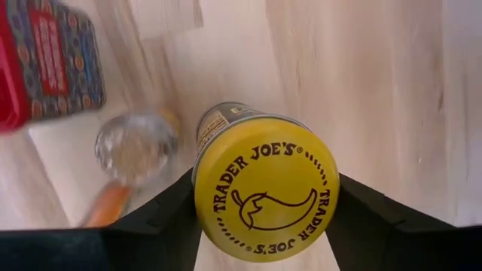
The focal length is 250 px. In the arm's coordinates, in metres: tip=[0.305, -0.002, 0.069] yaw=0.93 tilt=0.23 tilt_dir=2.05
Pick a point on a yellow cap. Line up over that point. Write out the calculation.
Yellow cap: at (266, 180)
Going straight down, the gripper lands at: (262, 177)
Offset right in the picture ~ -0.006 m
Offset up in the picture ~ 0.011 m
Picture right, in the arm's axes = (cos(yaw), sin(yaw)) = (cos(0.93), sin(0.93)) = (0.598, 0.802)
Picture up, in the arm's axes = (-sin(yaw), cos(yaw)) = (-0.802, 0.598)
Move = offset right * picture right + offset up * picture up = -0.006 * (0.598, 0.802) + 0.011 * (-0.802, 0.598) = (-0.012, 0.002) m
Target = tip + move = (0.305, -0.002) + (-0.012, 0.002) = (0.293, 0.000) m
Length of the move = sqrt((-0.012)**2 + 0.002**2) = 0.012 m
Already lined up (within 0.02 m)? 0.012 < 0.02, so yes
